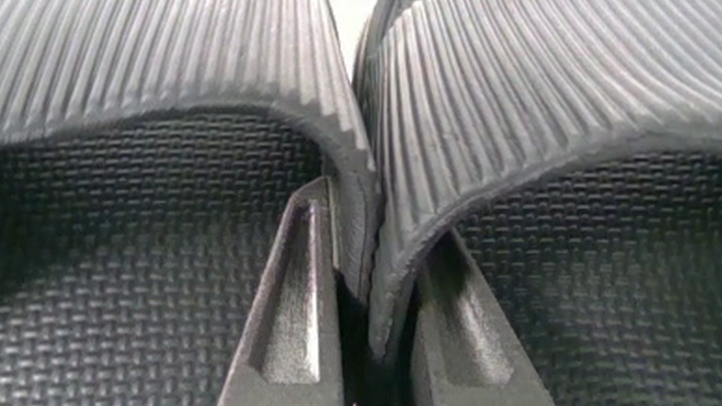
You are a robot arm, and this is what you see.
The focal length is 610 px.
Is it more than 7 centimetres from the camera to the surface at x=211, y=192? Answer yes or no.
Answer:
yes
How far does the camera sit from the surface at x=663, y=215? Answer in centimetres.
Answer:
16.9 centimetres
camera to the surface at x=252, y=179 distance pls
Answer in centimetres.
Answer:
16.2 centimetres
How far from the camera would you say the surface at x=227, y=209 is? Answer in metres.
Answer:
0.160 metres
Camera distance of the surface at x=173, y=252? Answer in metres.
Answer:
0.155 metres
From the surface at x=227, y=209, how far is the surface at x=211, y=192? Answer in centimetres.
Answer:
0.7 centimetres
